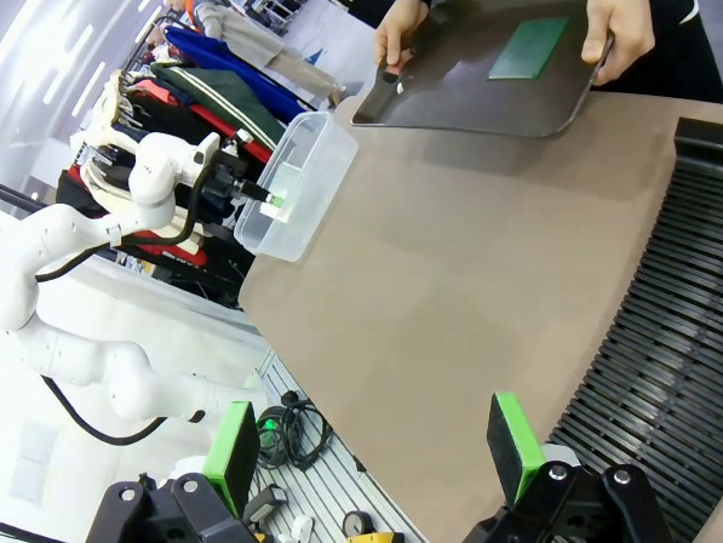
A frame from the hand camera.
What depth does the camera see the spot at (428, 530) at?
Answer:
The depth is 44.5 cm.
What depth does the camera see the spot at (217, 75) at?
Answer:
The depth is 167.0 cm.
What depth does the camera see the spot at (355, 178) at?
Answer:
The depth is 87.6 cm.
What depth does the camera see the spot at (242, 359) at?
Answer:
The depth is 195.7 cm.
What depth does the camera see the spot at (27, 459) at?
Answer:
The depth is 121.3 cm.
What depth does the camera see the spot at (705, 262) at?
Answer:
The depth is 31.1 cm.
